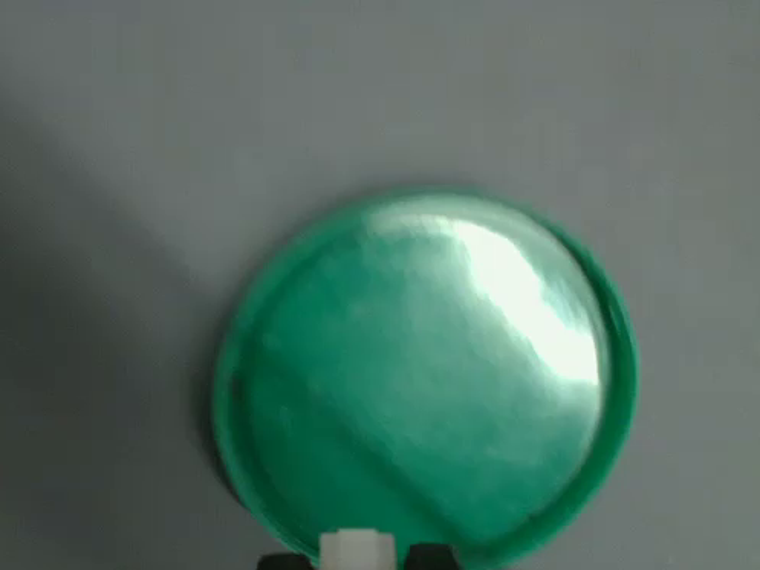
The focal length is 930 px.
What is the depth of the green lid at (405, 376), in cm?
19.8
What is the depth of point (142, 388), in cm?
19.2
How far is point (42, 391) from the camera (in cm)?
19.0
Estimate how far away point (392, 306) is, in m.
0.190
